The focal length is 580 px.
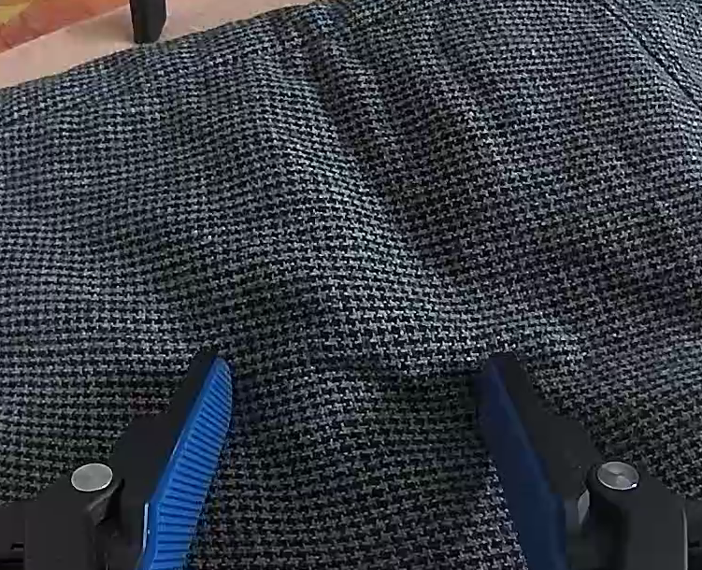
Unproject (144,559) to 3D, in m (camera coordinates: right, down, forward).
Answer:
(-0.027, 0.037, 0.066)

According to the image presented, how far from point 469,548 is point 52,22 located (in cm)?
26.2

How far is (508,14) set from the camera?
152mm

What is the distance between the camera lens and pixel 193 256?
0.424 feet

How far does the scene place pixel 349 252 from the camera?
126mm

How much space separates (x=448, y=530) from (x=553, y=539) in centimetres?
3.5

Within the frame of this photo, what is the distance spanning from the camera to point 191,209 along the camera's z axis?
135 millimetres

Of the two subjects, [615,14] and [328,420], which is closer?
[328,420]

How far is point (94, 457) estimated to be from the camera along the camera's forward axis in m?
0.109

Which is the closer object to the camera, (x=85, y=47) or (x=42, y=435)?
(x=42, y=435)

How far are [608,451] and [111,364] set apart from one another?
0.107 meters

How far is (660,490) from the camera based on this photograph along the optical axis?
71mm

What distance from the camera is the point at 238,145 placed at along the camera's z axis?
0.467 ft

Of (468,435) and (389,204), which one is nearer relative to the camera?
(468,435)

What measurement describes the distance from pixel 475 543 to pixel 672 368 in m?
0.058

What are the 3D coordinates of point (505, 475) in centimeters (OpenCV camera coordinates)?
(2.7, 3.4, 9.5)

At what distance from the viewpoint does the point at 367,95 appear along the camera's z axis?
5.77 inches

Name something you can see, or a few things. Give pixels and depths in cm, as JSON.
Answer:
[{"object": "grey houndstooth pants", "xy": [350, 195], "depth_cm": 13.4}]
